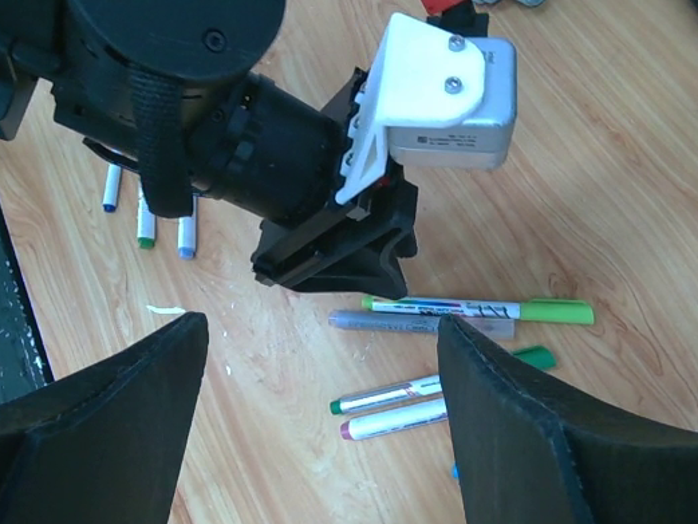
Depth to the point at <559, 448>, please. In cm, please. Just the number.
6.8
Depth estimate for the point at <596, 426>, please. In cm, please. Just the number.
7.2
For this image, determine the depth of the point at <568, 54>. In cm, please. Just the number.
35.7
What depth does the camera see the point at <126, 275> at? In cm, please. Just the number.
41.1
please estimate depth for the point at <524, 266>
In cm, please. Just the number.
33.4
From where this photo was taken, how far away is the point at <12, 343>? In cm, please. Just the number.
42.6
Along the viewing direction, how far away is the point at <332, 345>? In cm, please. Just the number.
35.6
